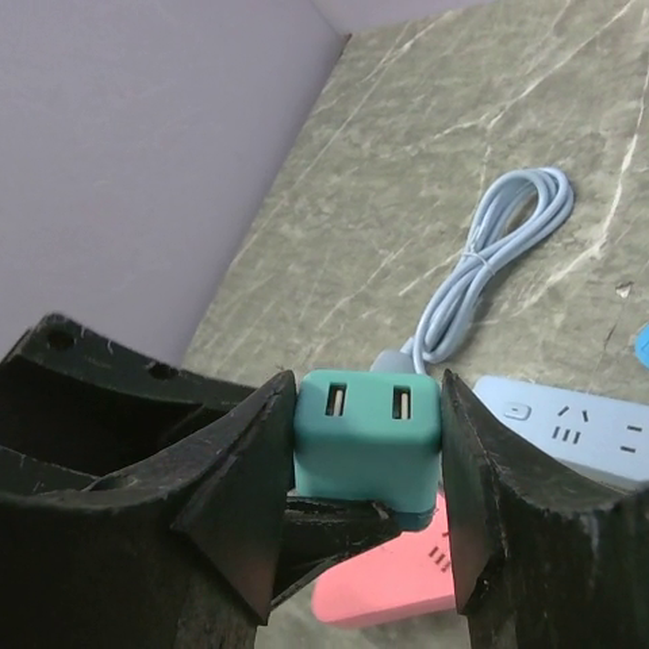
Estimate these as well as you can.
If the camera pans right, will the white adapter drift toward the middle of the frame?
yes
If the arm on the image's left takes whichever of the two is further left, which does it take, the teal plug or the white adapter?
the teal plug
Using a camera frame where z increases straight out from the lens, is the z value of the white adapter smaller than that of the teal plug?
no
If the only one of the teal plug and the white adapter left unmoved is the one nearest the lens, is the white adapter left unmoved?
no
